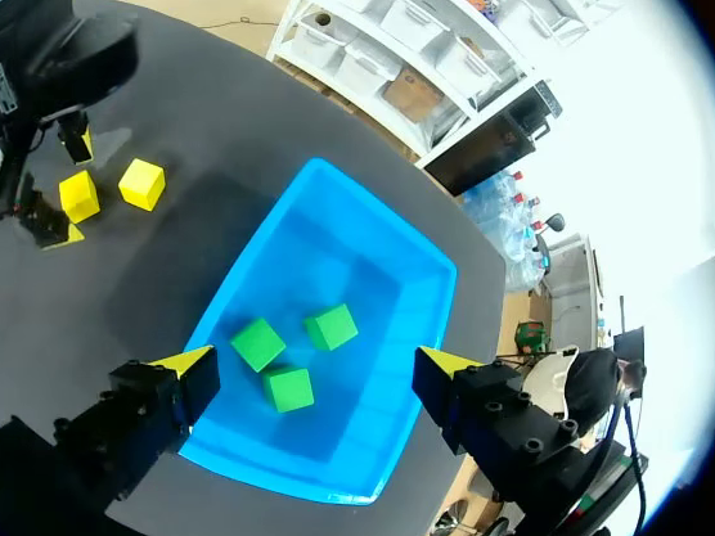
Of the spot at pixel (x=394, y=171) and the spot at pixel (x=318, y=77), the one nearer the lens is the spot at pixel (x=394, y=171).
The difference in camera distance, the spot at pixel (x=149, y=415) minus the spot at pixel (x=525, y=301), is -174 centimeters.
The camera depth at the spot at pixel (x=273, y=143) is 26 centimeters.
